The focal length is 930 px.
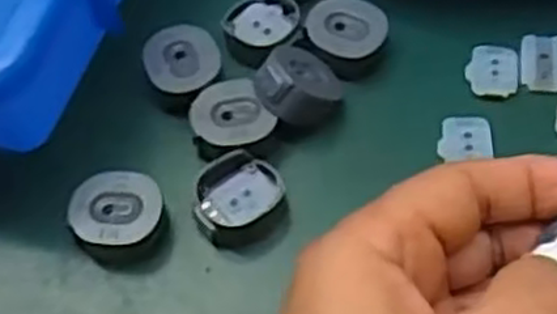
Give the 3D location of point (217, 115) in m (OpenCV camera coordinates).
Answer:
(-0.020, -0.014, 0.306)

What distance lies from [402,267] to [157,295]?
9.5 centimetres

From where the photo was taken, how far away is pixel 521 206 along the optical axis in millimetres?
244

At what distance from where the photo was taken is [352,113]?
0.32 m

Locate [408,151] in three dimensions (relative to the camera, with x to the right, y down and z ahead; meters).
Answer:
(0.044, -0.002, 0.310)

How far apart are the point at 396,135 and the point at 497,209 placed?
0.07 m

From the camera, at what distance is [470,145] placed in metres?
0.30

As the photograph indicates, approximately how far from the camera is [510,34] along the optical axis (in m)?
0.33

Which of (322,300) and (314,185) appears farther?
(314,185)

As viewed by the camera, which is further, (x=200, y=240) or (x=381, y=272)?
(x=200, y=240)

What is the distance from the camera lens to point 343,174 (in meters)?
0.31

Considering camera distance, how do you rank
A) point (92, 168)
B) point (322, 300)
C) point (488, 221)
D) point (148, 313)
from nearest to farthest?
1. point (322, 300)
2. point (488, 221)
3. point (148, 313)
4. point (92, 168)

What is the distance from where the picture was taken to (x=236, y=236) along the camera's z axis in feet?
0.97

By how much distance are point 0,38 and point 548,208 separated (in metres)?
0.16

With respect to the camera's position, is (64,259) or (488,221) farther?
(64,259)

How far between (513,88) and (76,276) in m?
0.16

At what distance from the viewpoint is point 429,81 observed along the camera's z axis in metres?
0.32

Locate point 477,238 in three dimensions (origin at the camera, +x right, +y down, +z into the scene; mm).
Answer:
(55, 23, 252)

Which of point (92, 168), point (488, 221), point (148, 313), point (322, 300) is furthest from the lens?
point (92, 168)

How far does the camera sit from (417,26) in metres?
0.33

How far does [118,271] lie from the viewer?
295 millimetres

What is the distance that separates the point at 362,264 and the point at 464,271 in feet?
0.15
